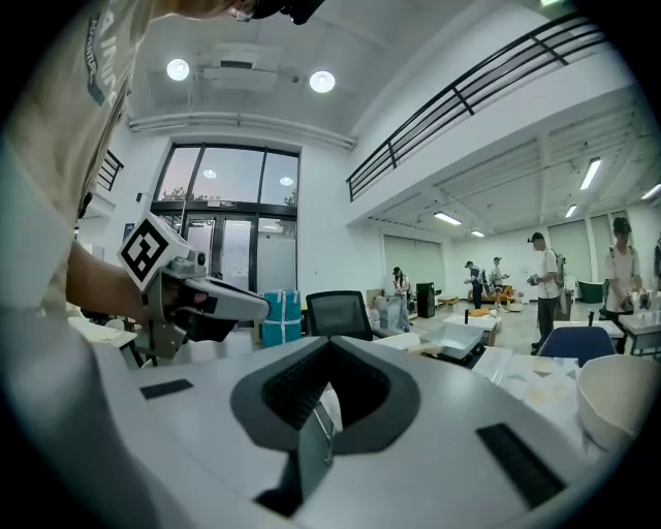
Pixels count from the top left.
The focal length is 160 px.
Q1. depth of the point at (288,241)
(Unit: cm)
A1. 351 cm.

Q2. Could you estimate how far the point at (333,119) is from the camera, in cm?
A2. The depth is 321 cm.

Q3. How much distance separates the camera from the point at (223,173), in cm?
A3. It's roughly 301 cm from the lens.

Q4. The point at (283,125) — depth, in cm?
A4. Roughly 307 cm from the viewpoint.

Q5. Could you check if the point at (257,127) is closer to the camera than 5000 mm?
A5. yes

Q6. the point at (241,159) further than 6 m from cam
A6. no

